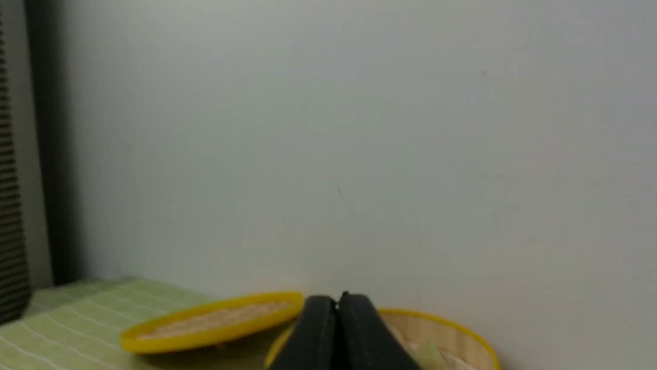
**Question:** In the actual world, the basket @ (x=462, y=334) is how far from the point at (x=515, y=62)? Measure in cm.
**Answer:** 33.2 centimeters

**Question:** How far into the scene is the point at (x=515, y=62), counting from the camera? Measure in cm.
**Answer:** 59.5 centimeters

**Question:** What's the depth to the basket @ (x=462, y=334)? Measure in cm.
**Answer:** 67.4 centimeters

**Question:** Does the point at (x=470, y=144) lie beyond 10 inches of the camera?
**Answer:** Yes

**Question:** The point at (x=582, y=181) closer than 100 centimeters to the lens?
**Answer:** Yes

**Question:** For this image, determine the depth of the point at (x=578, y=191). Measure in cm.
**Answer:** 58.7 centimeters

